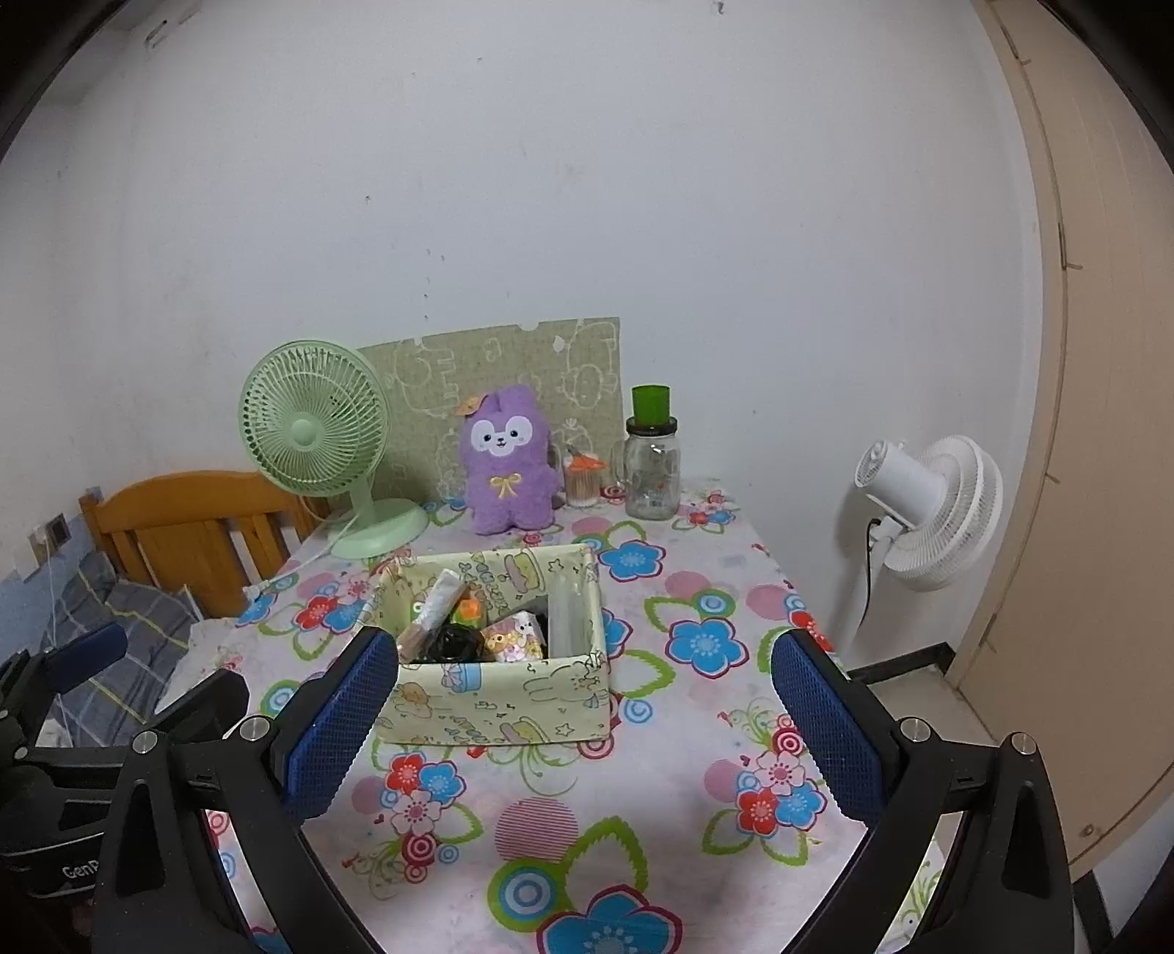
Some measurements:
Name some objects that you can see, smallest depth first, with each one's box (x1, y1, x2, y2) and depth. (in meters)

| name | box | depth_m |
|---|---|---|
| black round object | [425, 622, 482, 663] | 0.282 |
| green desk fan | [238, 340, 428, 559] | 0.472 |
| white fan | [855, 436, 1003, 592] | 0.571 |
| green plastic cup | [632, 385, 670, 427] | 0.586 |
| glass jar | [612, 418, 680, 520] | 0.616 |
| purple plush toy | [459, 385, 559, 535] | 0.623 |
| small orange-lidded cup | [564, 454, 605, 508] | 0.660 |
| green patterned board | [361, 318, 623, 501] | 0.687 |

